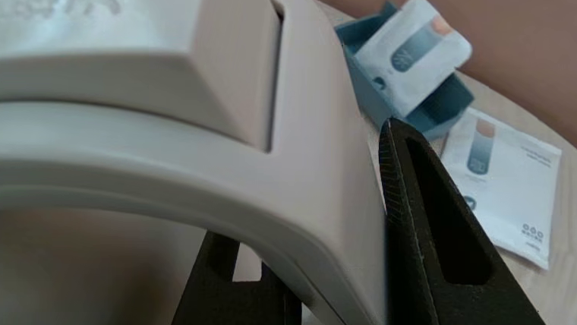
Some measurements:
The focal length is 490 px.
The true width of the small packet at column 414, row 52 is 0.071 m.
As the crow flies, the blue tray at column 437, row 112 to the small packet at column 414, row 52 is 0.054 m.
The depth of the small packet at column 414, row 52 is 0.379 m.
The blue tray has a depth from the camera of 0.395 m.
